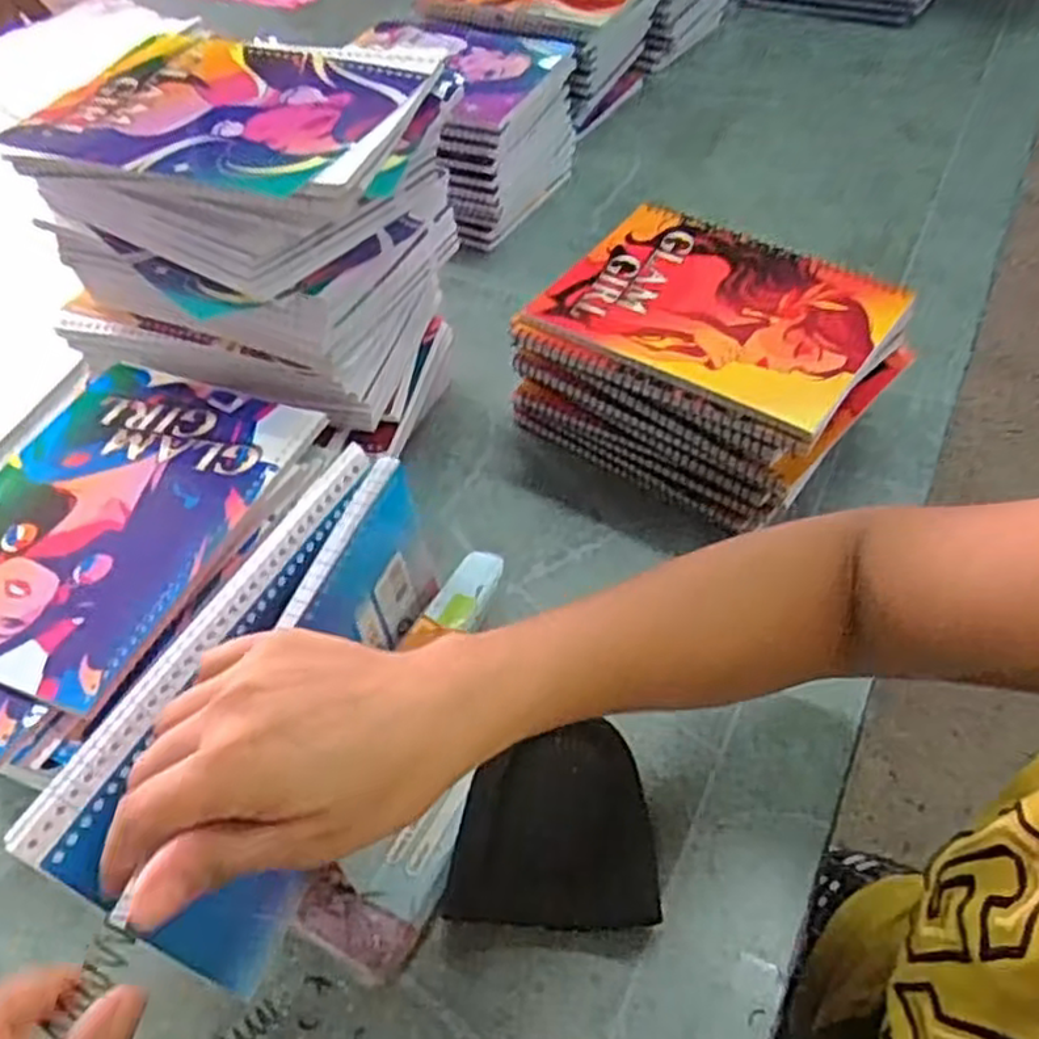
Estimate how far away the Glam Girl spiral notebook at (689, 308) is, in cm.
56.7
